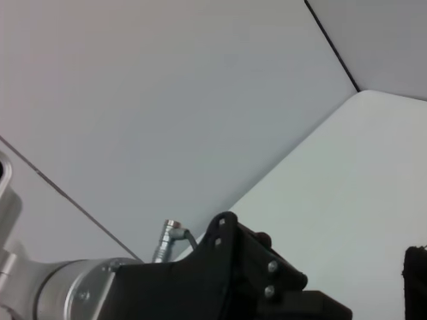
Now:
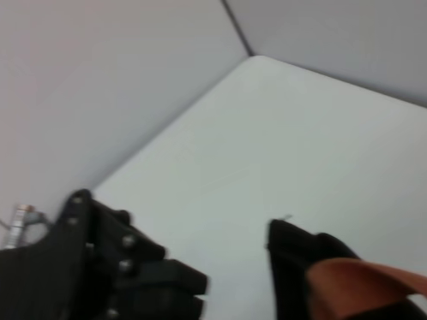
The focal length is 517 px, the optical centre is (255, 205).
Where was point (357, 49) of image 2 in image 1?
out of view
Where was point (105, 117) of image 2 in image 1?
[222, 156]
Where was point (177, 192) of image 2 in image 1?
[288, 222]
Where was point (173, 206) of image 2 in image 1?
[284, 236]
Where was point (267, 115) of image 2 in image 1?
[375, 145]
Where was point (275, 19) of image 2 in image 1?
[382, 52]
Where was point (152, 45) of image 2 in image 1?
[264, 87]
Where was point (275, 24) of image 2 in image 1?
[383, 57]
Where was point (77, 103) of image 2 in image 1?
[197, 144]
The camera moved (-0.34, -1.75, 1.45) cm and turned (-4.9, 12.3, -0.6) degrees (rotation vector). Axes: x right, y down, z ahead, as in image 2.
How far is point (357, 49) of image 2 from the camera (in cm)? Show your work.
Same point in image 1: out of view, so can't triangulate
Depth by eye ≈ 55.4 cm
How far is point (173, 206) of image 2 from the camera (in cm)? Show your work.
Same point in image 1: (284, 236)
Lens distortion: small
With the camera's turn undone = (284, 236) rotated by (4.9, -12.3, 0.6) degrees = (172, 191)
Disparity in y = 191 - 206 = -15 px
Pixels from centre = 191 - 205 = -14 px
Depth = (focal length * move down - pixels from centre * move ahead) / disparity = (517 * (-1.75) - (-14) * 1.45) / (-15) = (-904.75 - (-20.3)) / (-15) = -884.45 / (-15) = 59.0 cm
